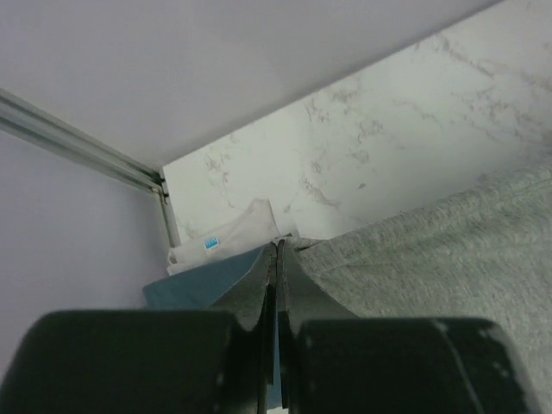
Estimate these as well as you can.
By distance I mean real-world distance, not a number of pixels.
Operator: Work out how far the point at [493, 141] is from the point at [471, 222].
Robot: 13.1 inches
Operator: How far does the camera sit from the point at [279, 128]?
Robot: 20.9 inches
Operator: How far does the camera sit from the point at [471, 222]?
Robot: 6.8 inches
